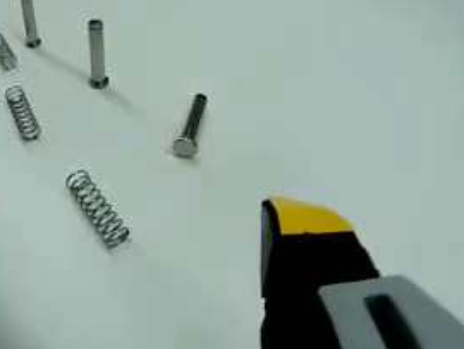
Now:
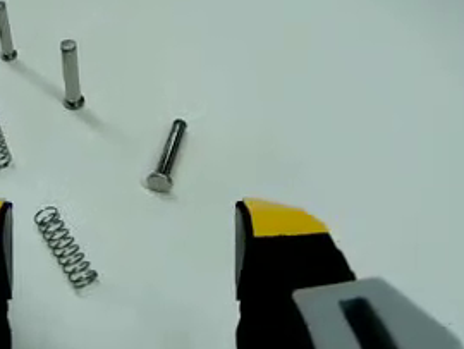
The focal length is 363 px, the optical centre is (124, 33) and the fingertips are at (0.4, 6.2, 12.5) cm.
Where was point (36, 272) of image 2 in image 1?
[64, 236]
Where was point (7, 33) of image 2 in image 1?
[32, 21]
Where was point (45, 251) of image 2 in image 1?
[76, 213]
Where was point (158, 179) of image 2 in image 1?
[184, 144]
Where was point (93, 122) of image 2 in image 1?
[117, 100]
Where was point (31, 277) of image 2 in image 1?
[57, 242]
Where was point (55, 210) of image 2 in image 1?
[86, 173]
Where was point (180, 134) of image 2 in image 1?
[201, 107]
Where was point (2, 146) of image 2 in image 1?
[31, 121]
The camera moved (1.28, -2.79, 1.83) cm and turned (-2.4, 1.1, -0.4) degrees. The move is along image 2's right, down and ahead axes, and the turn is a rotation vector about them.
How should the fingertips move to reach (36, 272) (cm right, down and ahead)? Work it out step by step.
Same point in image 1: (64, 236)
Lens distortion: too large to triangulate
Depth ~ 16.9 cm
Right of the camera ~ -5.0 cm
Down from the camera ~ 13.6 cm
From the fingertips = (right, down, depth) - fingertips = (-5.0, 13.6, 16.9) - (0.4, 6.2, 12.5) = (-5.4, 7.4, 4.4) cm
Between the fingers? no
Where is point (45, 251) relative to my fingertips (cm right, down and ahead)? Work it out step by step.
Same point in image 1: (76, 213)
Lens distortion: too large to triangulate
Depth ~ 18.1 cm
Right of the camera ~ -4.6 cm
Down from the camera ~ 12.8 cm
From the fingertips = (right, down, depth) - fingertips = (-4.6, 12.8, 18.1) - (0.4, 6.2, 12.5) = (-5.0, 6.6, 5.6) cm
Between the fingers? no
